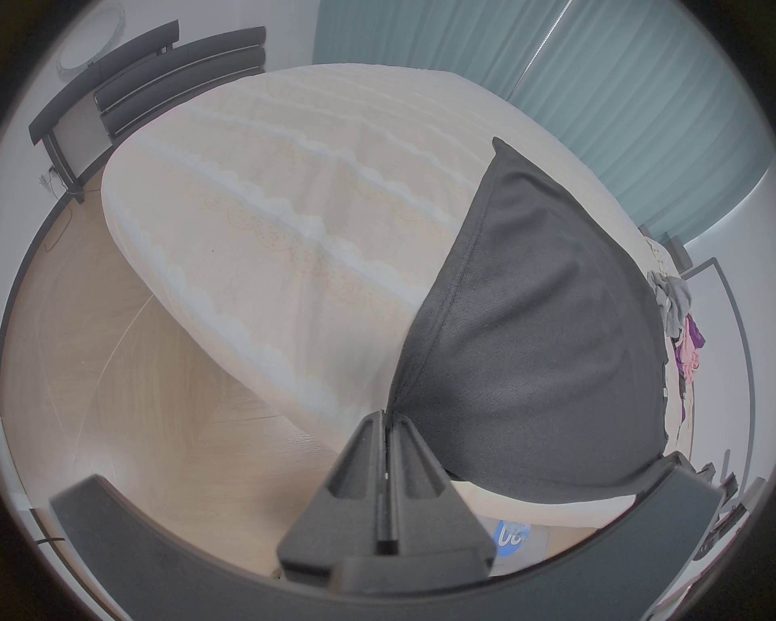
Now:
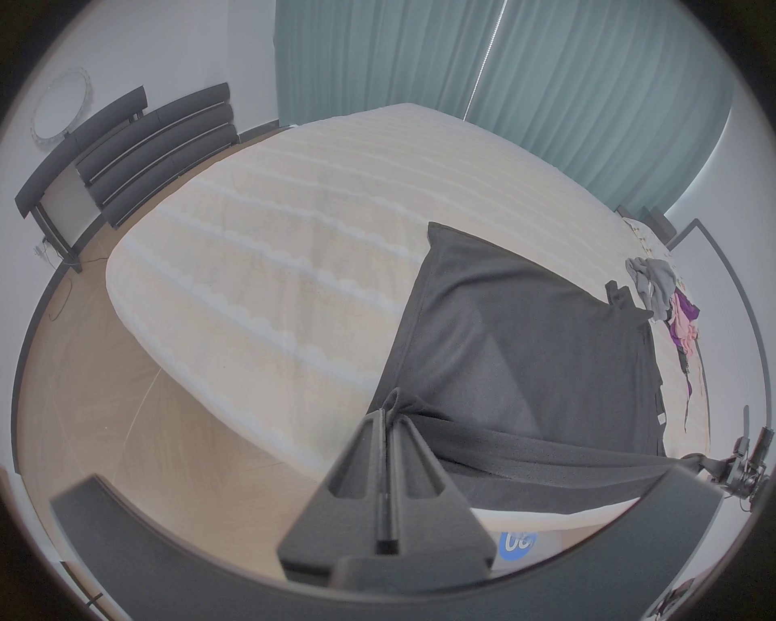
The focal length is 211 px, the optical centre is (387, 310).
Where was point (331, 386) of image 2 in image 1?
[365, 294]
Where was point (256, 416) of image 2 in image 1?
[244, 323]
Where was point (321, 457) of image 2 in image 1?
[335, 398]
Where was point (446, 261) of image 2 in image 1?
[506, 197]
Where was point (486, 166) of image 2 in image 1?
[532, 141]
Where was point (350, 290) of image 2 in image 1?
[399, 192]
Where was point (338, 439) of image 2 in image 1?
[367, 373]
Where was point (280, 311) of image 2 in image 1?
[307, 194]
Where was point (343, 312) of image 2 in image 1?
[390, 211]
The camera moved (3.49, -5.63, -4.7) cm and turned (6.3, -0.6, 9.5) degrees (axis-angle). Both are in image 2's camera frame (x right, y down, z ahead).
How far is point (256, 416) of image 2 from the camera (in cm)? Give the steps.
In image 1: (244, 323)
Lens distortion: too large to triangulate
Depth ≈ 14.4 cm
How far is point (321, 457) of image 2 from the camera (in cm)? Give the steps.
In image 1: (335, 398)
Lens distortion: too large to triangulate
Depth ≈ 14.0 cm
